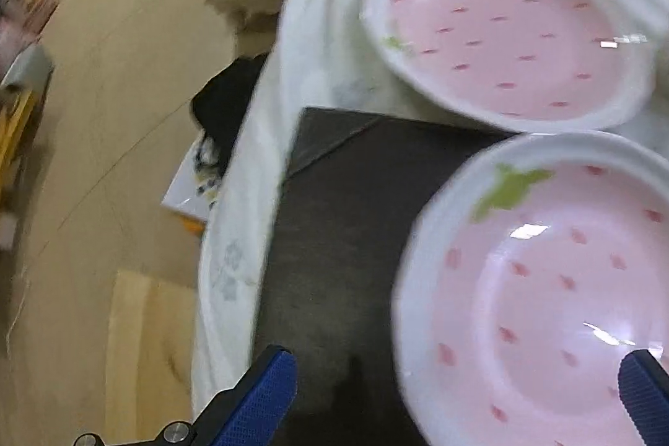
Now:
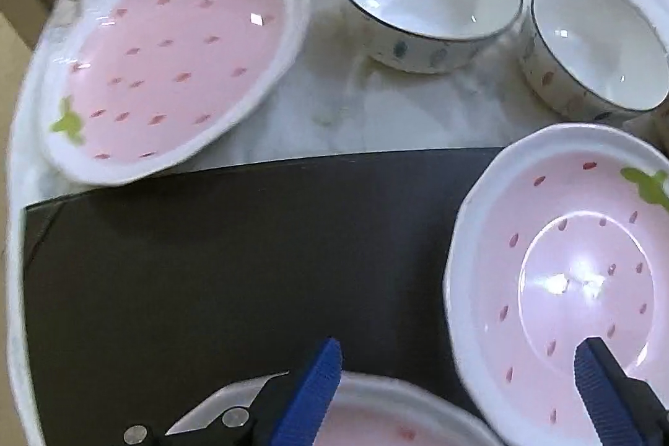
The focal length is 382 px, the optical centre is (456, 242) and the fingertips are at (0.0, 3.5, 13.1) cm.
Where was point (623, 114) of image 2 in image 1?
out of view
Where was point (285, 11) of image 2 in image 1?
[621, 44]
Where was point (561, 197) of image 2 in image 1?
out of view
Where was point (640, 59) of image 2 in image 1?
out of view
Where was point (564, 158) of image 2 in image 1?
out of view
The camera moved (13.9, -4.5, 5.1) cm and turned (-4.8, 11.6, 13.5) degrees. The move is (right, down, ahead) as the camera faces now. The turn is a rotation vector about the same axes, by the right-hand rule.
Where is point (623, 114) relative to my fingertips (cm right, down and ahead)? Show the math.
In image 1: out of view, so can't triangulate
Estimated depth: about 20.5 cm
Right of the camera: about 10.0 cm
Down from the camera: about -7.7 cm
From the fingertips = (right, down, depth) - fingertips = (10.0, -7.7, 20.5) - (0.0, 3.5, 13.1) = (10.0, -11.2, 7.4) cm
If I closed now, would that point be between the fingertips? no
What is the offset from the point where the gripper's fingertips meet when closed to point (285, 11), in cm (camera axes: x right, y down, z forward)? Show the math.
In image 1: (621, 44)
Lens distortion: too large to triangulate
Estimated depth: about 19.8 cm
Right of the camera: about -11.2 cm
Down from the camera: about -15.2 cm
From the fingertips = (right, down, depth) - fingertips = (-11.2, -15.2, 19.8) - (0.0, 3.5, 13.1) = (-11.2, -18.7, 6.7) cm
If I closed now, would that point be between the fingertips? no
